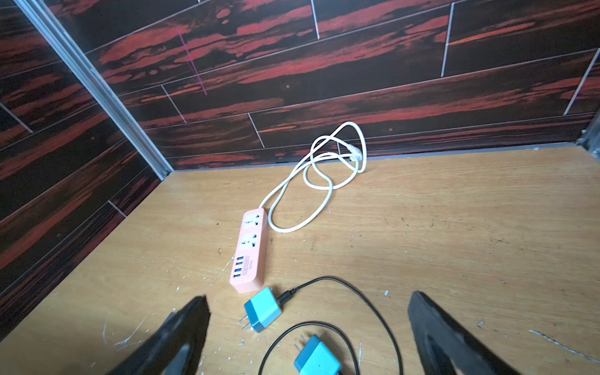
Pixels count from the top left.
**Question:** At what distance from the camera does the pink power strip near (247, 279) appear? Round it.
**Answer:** Around 35 centimeters.

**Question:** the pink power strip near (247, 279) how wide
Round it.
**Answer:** Around 6 centimeters.

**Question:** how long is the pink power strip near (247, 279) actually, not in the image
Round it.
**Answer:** Around 16 centimeters.

